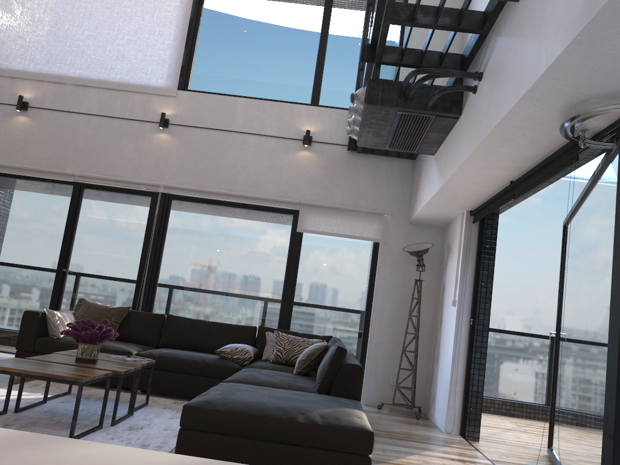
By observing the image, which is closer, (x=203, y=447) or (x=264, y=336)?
(x=203, y=447)

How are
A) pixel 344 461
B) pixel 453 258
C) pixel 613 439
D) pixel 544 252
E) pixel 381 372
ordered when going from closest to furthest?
pixel 613 439
pixel 344 461
pixel 453 258
pixel 381 372
pixel 544 252

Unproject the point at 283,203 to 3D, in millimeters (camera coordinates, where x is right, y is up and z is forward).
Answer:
(-309, 432, 6157)

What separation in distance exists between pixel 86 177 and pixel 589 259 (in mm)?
5294

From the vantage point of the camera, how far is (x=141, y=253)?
20.3ft

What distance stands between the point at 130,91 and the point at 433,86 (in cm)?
395

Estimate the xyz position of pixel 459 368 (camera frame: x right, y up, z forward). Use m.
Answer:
(1.37, -1.16, 4.90)

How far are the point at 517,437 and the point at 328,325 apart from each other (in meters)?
2.22

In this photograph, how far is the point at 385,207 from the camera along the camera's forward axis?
20.1ft

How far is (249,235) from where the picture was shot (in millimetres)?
6211

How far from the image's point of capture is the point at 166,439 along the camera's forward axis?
10.9ft

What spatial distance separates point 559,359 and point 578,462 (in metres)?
1.43

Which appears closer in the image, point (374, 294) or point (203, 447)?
point (203, 447)

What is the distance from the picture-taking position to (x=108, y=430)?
3.33 meters

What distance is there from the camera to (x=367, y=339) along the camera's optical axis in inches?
235

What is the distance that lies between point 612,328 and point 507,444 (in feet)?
9.31

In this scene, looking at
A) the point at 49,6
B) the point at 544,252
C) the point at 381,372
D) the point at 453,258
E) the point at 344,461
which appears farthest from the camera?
the point at 544,252

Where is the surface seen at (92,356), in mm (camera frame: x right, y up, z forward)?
(-1478, -787, 3655)

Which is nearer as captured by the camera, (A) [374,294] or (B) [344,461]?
(B) [344,461]

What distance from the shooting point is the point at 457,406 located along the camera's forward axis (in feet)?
15.9

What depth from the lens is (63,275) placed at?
20.3ft

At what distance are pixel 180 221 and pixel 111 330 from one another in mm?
2679

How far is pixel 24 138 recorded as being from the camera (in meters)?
6.36
